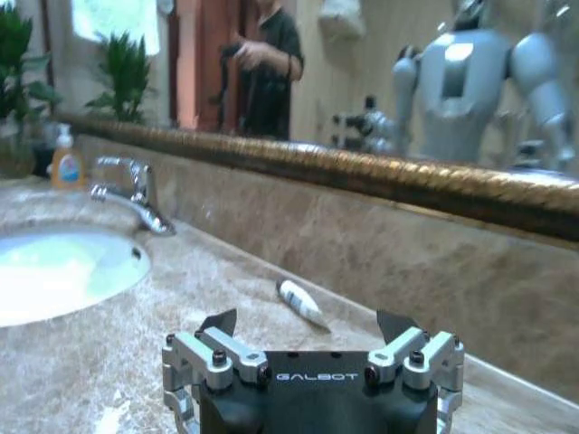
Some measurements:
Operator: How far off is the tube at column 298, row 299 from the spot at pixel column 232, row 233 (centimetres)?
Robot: 25.9 cm
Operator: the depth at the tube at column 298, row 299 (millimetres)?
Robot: 431 mm
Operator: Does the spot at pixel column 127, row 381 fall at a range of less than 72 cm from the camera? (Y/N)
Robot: Y
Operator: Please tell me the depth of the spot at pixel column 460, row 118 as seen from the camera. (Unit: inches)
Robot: 41.6 in
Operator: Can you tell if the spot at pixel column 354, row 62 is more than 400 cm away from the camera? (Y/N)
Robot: N
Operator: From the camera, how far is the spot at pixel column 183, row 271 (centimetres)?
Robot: 52.8 cm
